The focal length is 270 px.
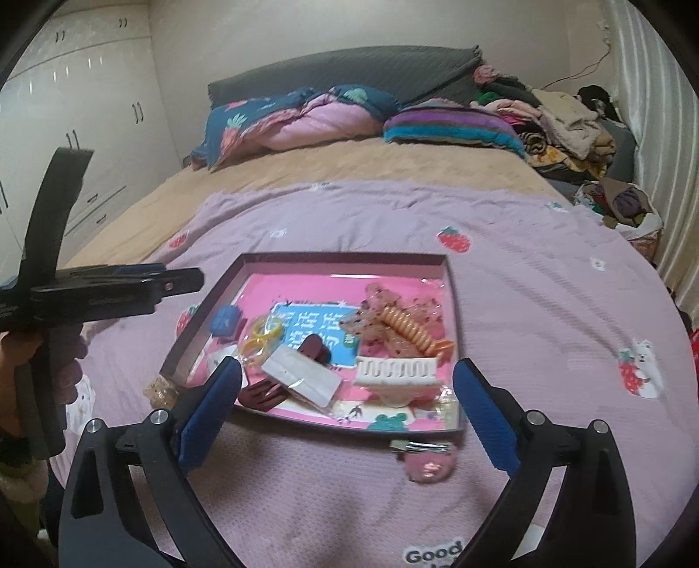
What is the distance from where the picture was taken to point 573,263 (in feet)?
1.05

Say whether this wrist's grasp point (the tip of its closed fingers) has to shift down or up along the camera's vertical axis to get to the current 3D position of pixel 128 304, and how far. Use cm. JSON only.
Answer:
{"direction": "up", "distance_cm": 2.6}

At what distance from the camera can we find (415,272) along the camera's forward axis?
34.7 cm

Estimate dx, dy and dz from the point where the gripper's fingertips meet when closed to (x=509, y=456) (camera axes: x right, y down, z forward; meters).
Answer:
(0.049, 0.016, -0.070)

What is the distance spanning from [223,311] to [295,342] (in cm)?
10.3

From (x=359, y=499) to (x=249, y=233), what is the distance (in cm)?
47.0

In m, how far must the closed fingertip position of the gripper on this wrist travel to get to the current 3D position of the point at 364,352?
0.15

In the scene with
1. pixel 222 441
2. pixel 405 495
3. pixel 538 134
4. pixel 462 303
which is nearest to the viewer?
pixel 405 495

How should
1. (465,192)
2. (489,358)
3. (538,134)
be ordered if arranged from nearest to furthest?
(489,358) → (465,192) → (538,134)

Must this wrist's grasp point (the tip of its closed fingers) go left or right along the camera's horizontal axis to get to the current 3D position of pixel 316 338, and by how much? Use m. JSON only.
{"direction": "left", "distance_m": 0.031}

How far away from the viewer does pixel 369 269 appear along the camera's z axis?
0.36 metres

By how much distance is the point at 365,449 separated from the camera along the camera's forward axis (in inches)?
7.70

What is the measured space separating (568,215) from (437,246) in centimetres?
37.2

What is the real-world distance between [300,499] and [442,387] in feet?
0.53

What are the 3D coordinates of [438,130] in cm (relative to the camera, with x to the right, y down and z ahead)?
(37.3, -63.9, 91.6)

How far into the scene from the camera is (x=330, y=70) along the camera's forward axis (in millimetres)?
1472

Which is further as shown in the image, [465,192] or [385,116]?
[385,116]

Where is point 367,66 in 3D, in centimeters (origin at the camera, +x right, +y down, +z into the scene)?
(14.2, -156.6, 141.9)

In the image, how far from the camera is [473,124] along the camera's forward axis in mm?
867

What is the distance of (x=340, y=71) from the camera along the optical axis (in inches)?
57.68

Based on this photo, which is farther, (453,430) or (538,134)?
(538,134)

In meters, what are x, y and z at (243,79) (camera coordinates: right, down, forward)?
(-0.833, -1.676, 1.563)

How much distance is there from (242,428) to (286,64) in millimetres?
2279

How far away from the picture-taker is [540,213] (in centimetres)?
44.9

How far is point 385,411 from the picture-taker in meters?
0.22

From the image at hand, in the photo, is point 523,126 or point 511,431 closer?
point 511,431

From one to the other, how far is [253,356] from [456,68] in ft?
6.82
